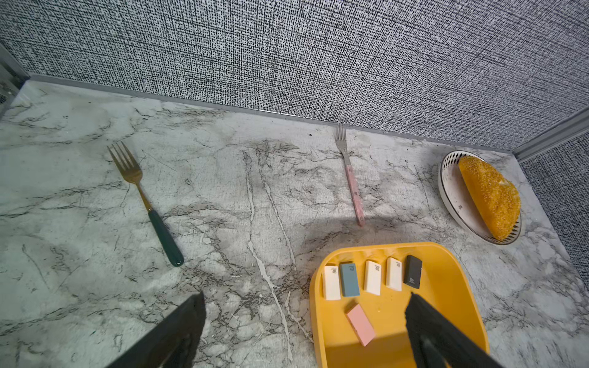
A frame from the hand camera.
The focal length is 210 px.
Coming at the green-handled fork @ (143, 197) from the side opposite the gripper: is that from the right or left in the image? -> Left
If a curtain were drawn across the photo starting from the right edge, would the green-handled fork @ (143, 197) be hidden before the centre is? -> No
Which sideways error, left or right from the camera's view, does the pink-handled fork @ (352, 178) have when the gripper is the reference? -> Right
